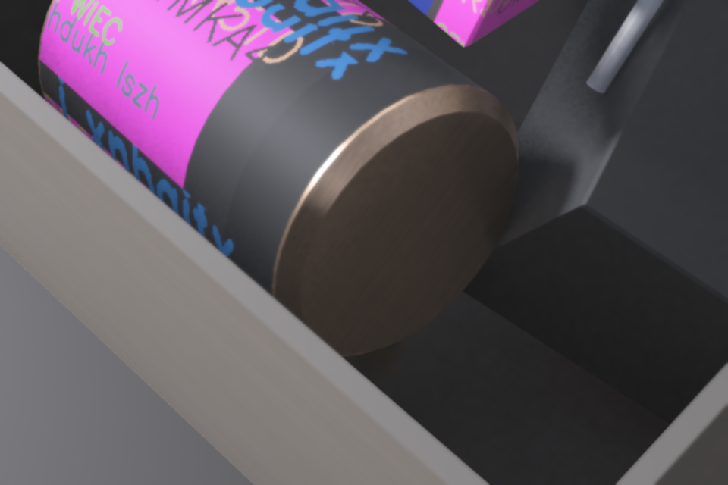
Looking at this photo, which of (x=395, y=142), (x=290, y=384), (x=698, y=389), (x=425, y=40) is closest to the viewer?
(x=290, y=384)

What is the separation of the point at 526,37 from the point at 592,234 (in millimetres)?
213

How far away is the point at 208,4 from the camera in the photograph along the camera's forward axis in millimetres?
373

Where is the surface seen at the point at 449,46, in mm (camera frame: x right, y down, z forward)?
(30, -69, 560)

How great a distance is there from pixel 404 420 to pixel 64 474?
0.268 m

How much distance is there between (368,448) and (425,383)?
0.698 ft

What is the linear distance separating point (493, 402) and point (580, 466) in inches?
1.35

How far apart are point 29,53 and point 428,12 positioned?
0.779ft

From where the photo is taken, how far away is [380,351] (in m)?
0.509

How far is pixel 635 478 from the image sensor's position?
0.833ft

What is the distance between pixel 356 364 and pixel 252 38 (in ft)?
0.559

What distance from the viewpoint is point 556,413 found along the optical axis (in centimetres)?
49.1

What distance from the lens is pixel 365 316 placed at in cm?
37.2

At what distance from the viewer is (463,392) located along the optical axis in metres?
0.498

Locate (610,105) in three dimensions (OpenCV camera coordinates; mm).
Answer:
(58, -32, 371)

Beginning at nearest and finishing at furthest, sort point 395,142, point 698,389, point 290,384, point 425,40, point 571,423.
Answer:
point 290,384, point 395,142, point 698,389, point 571,423, point 425,40

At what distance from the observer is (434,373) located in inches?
19.79

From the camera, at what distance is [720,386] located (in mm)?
259

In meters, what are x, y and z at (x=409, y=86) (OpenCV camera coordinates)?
(0.010, -0.034, 0.348)

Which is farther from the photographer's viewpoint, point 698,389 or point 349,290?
point 698,389

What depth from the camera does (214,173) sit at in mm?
357

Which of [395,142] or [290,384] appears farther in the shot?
[395,142]
